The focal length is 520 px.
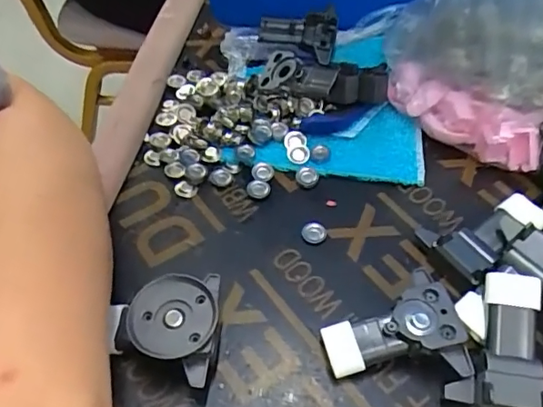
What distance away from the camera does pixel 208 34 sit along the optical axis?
43.2cm

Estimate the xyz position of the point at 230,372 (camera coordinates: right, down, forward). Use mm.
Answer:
(-20, 84, 260)

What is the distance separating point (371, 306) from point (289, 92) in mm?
161

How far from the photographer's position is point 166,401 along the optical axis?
0.252 meters

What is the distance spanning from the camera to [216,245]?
30.9cm

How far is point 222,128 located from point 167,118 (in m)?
0.042

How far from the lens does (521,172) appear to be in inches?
13.23

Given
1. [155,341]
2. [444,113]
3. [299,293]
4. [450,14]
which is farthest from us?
[444,113]

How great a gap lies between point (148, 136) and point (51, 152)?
10.5 centimetres

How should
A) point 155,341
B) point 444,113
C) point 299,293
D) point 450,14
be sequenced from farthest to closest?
point 444,113 → point 450,14 → point 299,293 → point 155,341

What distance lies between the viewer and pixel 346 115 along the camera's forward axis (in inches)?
14.07

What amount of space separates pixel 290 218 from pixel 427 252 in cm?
8.2

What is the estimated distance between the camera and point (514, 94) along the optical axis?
1.080 feet

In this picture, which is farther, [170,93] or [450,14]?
[170,93]

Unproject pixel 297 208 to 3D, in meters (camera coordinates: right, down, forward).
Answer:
(0.016, 0.003, 0.323)

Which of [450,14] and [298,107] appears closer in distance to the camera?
[450,14]

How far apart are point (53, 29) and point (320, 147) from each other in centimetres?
77.8

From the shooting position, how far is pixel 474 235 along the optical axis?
0.956ft

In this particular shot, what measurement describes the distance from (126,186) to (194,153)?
48mm

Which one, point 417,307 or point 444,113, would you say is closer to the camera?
point 417,307

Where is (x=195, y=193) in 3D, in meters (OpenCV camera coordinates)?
(-0.048, -0.006, 0.331)

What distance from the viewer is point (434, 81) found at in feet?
1.170

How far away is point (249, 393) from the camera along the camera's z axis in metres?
0.253
